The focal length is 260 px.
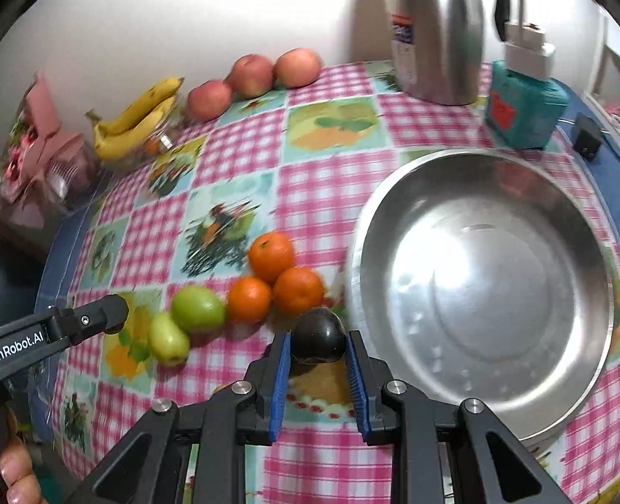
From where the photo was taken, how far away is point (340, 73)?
1.168 feet

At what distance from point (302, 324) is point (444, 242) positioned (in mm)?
140

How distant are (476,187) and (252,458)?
299mm

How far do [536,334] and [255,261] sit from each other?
232mm

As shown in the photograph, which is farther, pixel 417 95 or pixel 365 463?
pixel 417 95

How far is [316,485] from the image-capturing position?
132 mm

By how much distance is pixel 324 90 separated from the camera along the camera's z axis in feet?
1.10

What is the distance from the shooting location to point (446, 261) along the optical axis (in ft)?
0.61

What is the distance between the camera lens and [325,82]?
1.157ft

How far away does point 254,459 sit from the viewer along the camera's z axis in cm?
15.2

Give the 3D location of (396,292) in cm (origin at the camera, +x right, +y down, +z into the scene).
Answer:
(6.4, 3.0, 18.4)

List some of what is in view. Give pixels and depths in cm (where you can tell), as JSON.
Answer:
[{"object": "teal box", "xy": [524, 106]}, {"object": "green fruits", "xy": [197, 309], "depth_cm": 19.1}]

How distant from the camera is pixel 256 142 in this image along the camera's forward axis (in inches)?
12.20

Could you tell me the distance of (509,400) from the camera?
124 millimetres

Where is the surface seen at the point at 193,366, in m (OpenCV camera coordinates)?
(-0.106, 0.101, 0.203)

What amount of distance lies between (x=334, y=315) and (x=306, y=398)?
0.09 metres

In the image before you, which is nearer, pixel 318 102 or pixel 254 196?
pixel 254 196
